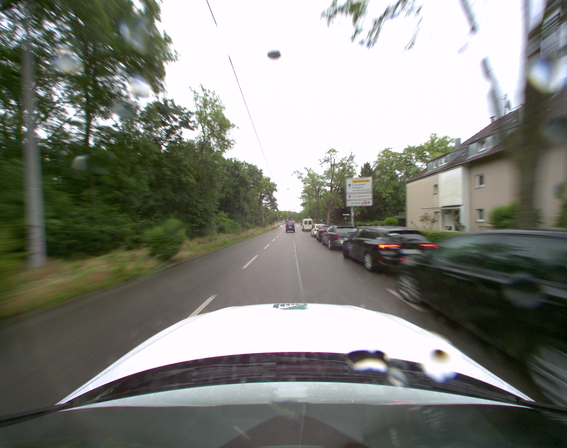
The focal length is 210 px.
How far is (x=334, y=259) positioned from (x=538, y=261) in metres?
6.94

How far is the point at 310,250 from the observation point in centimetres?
1181

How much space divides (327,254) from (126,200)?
14.2 meters

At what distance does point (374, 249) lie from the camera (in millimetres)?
6297

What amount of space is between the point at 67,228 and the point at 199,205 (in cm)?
1267

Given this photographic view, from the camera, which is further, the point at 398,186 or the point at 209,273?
the point at 398,186

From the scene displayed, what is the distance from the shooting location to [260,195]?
77.3 metres

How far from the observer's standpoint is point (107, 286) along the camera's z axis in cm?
562

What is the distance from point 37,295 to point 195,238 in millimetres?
17911

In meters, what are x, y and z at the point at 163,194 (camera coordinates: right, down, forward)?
(-10.69, -2.39, 18.22)

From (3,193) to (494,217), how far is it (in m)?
24.0

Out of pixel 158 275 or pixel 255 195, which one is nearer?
pixel 158 275

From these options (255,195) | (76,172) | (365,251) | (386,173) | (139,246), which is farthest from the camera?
(255,195)

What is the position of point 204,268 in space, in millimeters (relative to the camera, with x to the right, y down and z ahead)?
(-2994, 1638, 7645)

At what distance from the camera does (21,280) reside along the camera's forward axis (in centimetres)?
387

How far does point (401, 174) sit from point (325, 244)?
92.7 ft

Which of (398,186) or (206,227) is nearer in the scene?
(206,227)

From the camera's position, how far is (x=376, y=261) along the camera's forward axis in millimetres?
6113

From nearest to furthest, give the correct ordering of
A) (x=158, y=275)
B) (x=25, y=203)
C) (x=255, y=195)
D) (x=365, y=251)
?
(x=365, y=251) → (x=158, y=275) → (x=25, y=203) → (x=255, y=195)

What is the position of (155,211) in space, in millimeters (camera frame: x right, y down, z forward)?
(-12205, -1030, 19561)

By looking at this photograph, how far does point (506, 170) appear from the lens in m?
14.5

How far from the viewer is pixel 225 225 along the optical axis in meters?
34.8

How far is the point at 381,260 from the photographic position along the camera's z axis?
609 centimetres
